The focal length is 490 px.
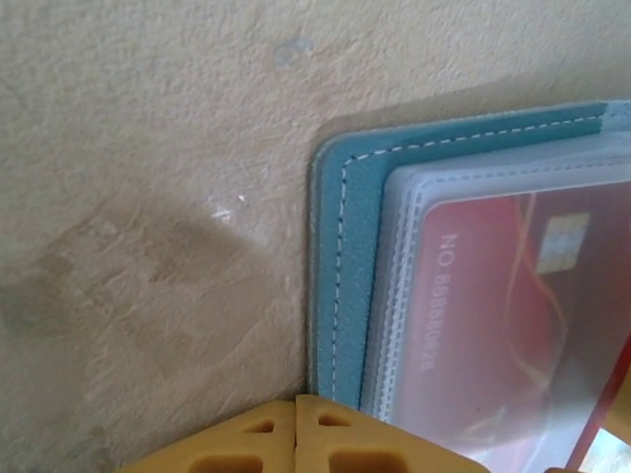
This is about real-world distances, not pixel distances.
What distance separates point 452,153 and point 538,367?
49 mm

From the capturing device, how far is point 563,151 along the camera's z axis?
8.4 centimetres

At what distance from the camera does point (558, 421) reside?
11.1cm

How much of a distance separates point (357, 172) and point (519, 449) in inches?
3.14

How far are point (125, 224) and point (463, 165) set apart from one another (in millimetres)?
49

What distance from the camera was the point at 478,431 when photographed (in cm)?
10.3

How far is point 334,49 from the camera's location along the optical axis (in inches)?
2.57

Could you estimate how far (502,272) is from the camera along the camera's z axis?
84 millimetres

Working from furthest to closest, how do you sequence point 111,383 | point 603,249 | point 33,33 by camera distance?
1. point 603,249
2. point 111,383
3. point 33,33

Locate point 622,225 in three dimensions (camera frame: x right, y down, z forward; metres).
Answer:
(0.053, -0.002, 0.087)

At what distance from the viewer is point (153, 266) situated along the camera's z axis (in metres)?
0.064

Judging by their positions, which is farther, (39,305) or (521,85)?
(521,85)

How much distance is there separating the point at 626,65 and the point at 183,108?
0.097 meters

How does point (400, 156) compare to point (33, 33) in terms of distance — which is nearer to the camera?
point (33, 33)

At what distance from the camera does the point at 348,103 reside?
7.0 cm

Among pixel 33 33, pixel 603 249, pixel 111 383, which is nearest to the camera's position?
pixel 33 33

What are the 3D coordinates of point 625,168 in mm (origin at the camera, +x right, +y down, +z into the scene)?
(51, -11, 84)

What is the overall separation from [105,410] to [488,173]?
0.066m

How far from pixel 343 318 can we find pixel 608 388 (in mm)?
70

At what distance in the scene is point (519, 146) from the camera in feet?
0.280

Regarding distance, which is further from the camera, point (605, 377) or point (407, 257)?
point (605, 377)

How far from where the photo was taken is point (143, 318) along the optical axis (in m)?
0.066

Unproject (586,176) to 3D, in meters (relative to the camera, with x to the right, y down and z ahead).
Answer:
(0.044, -0.010, 0.081)
